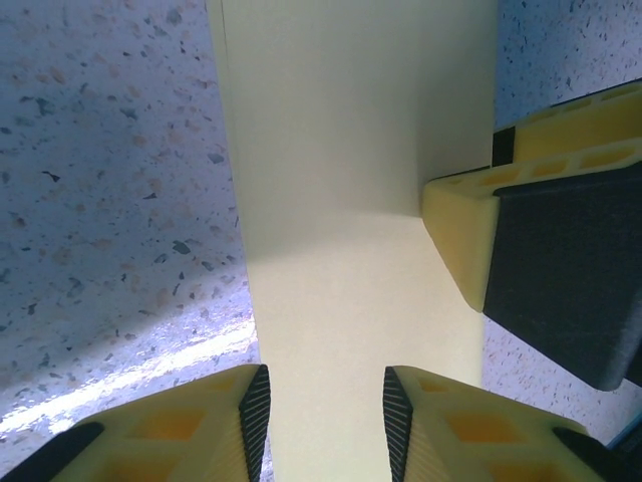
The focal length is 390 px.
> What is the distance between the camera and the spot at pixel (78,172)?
9.2cm
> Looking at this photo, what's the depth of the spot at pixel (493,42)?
15.2cm
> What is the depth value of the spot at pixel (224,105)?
10.6cm
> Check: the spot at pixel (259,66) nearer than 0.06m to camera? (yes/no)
no
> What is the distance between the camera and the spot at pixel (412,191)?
14.5cm
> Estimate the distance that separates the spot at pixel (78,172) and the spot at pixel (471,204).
9.6cm
